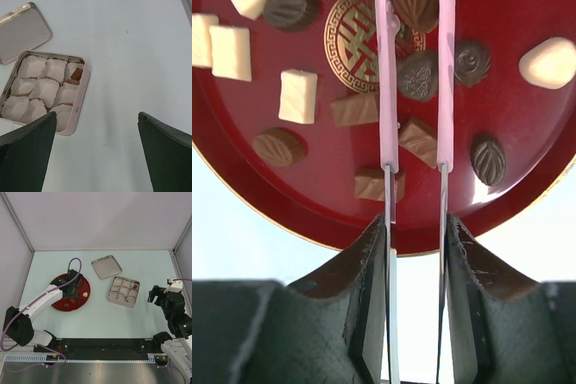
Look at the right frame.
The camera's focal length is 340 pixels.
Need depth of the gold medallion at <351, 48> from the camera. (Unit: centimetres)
23.0 centimetres.
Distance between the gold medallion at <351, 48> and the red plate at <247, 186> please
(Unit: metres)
0.133 metres.
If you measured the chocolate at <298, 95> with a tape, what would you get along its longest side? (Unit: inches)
1.4 inches.
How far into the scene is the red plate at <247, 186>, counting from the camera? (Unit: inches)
10.2 inches.
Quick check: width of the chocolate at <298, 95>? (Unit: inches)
0.9 inches.
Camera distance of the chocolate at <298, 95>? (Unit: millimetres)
231 millimetres.
